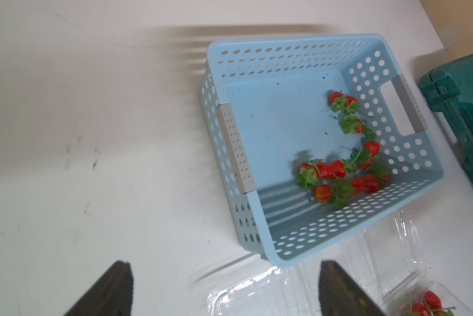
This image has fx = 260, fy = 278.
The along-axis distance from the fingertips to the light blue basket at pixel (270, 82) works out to 31 cm.
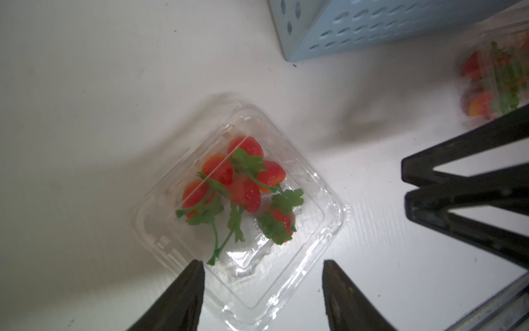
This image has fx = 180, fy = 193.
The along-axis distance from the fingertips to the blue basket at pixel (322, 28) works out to 8 cm.
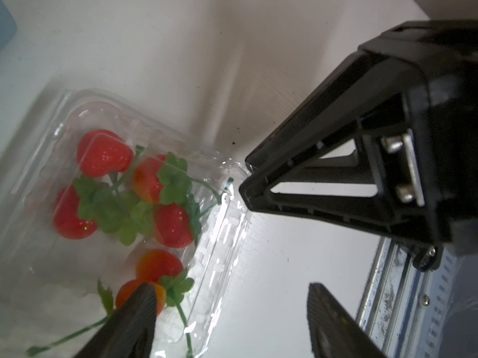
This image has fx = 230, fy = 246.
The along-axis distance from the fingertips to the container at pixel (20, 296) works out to 1 cm.
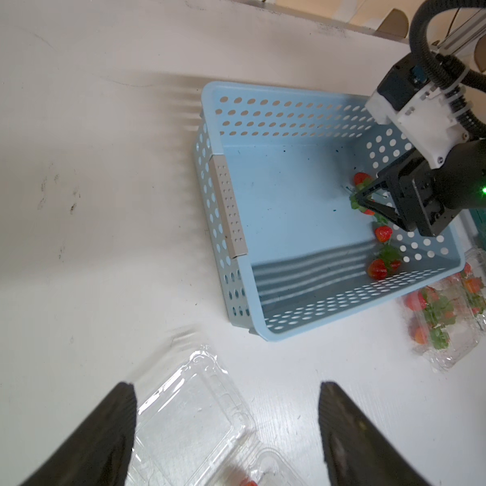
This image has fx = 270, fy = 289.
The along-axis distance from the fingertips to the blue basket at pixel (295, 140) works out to 32 cm.
